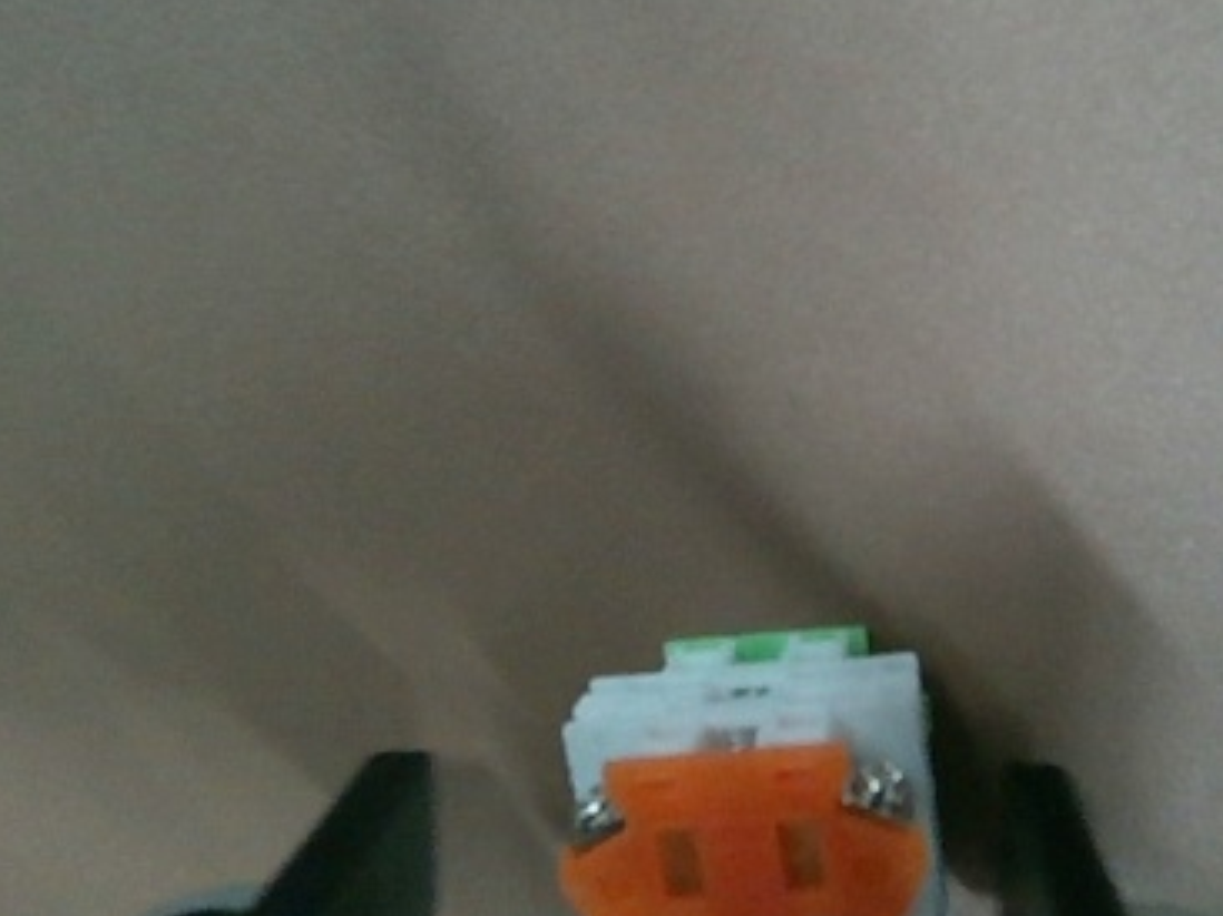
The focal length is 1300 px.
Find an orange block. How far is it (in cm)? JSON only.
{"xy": [740, 847], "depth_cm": 12.4}
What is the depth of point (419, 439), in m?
0.148
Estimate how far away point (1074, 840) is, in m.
0.135
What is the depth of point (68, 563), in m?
0.156
